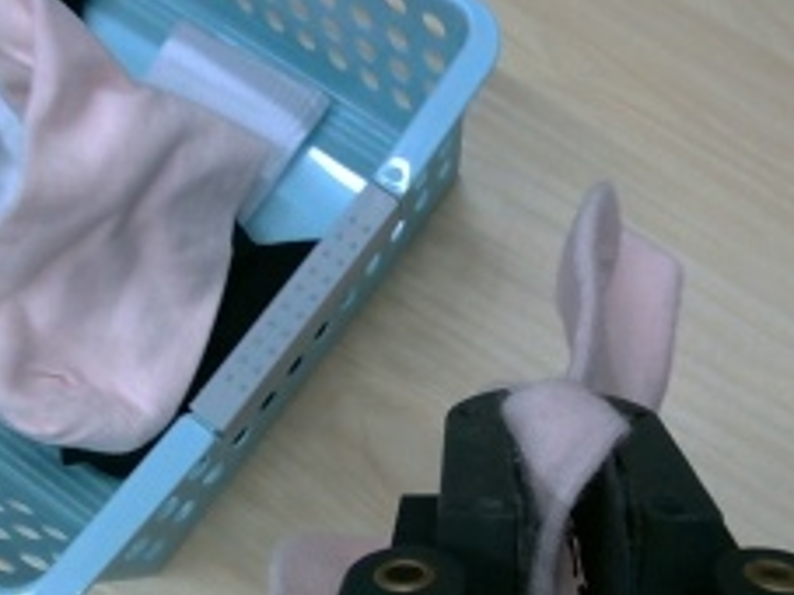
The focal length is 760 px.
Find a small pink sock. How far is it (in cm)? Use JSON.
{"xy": [78, 295], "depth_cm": 24.1}
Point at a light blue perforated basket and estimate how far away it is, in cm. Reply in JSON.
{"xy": [22, 526], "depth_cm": 23.1}
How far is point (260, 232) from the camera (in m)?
0.290
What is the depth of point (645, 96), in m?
0.309
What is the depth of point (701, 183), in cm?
30.1
